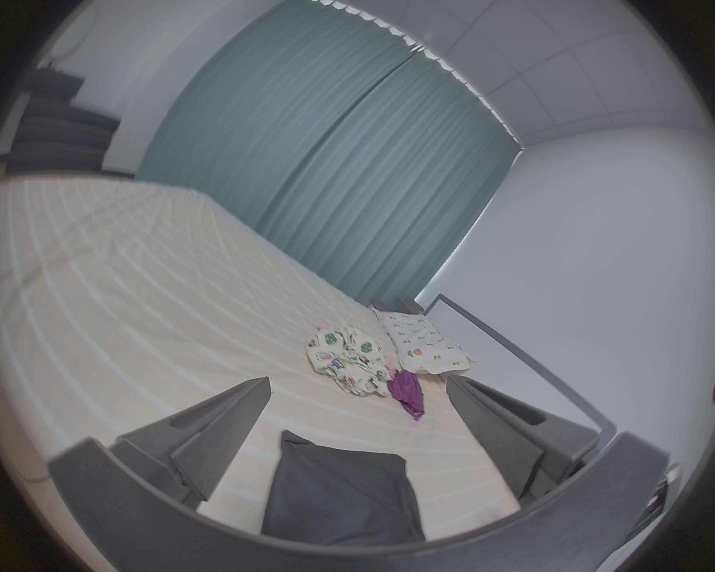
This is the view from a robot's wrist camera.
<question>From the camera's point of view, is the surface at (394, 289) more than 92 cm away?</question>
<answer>Yes</answer>
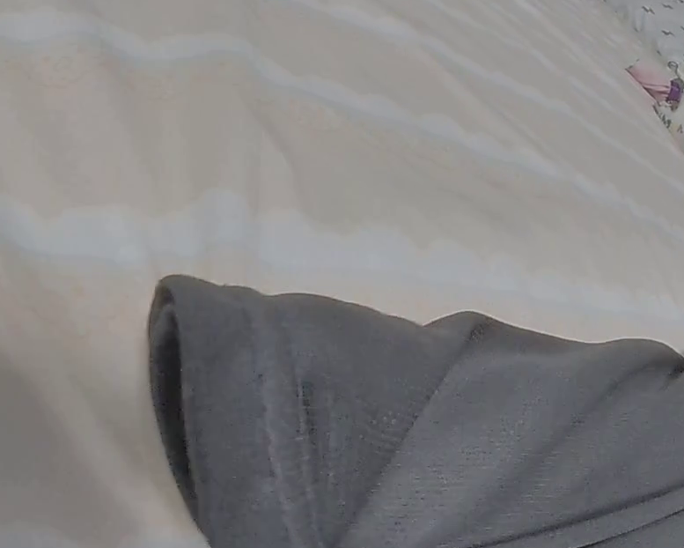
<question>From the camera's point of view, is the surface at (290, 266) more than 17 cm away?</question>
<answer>No</answer>
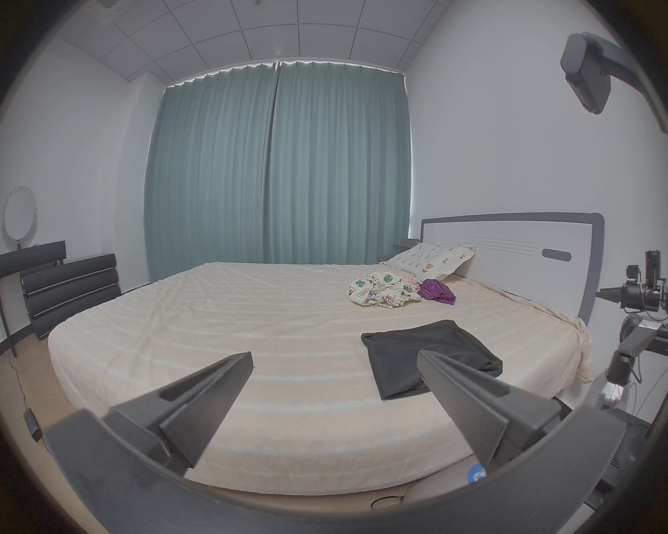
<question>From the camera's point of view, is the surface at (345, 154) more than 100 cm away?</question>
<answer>Yes</answer>
